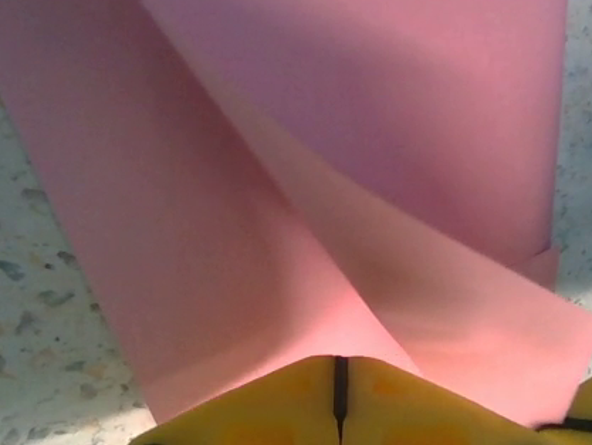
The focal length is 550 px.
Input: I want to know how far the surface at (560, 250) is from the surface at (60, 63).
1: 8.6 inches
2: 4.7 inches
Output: 2
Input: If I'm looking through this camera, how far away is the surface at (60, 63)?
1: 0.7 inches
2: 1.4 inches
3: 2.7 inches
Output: 3
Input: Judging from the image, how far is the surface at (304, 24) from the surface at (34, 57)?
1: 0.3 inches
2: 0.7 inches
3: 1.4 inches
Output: 3
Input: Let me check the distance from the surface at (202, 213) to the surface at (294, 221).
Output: 0.6 inches
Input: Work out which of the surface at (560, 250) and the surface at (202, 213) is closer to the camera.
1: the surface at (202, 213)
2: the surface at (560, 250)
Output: 1
